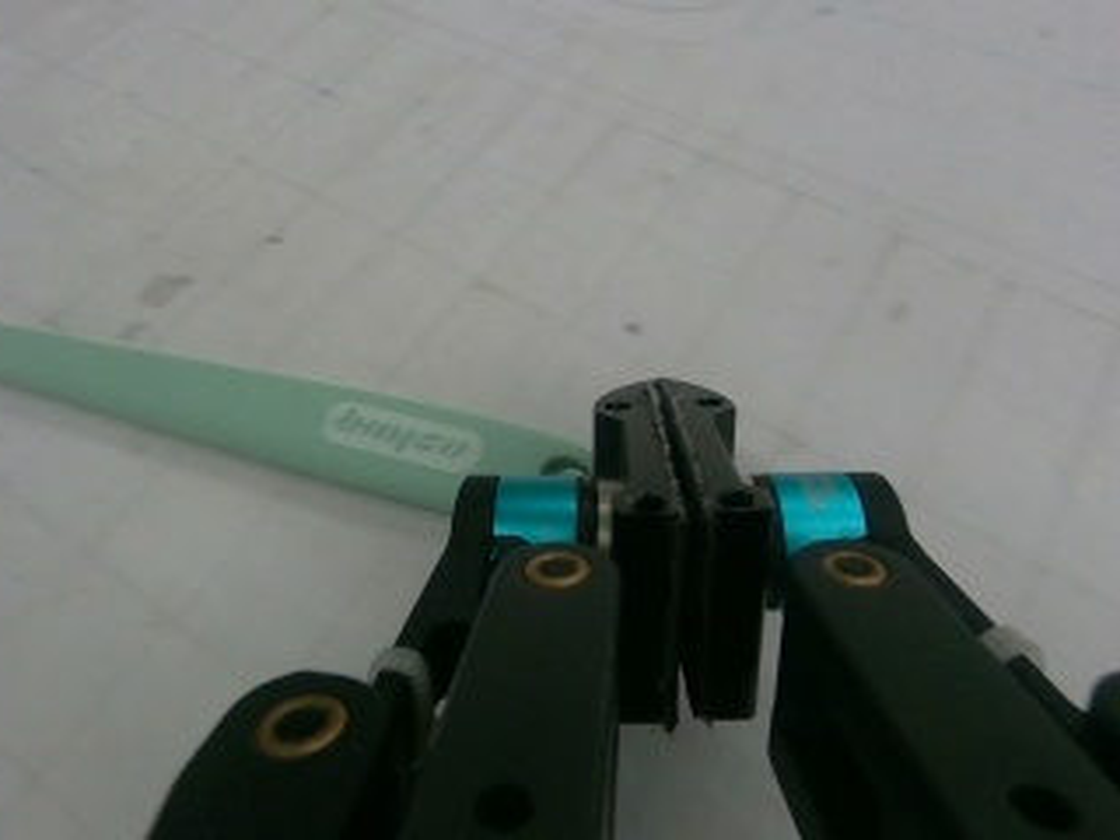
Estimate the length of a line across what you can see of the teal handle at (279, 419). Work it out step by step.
Real span ≈ 1.3 cm
Opposite edges: (270, 462), (289, 380)
Span in the image = √((289 − 270)² + (462 − 380)²) = 84 px
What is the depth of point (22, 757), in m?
0.098
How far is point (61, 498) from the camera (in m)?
0.117
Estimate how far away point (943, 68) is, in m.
0.161
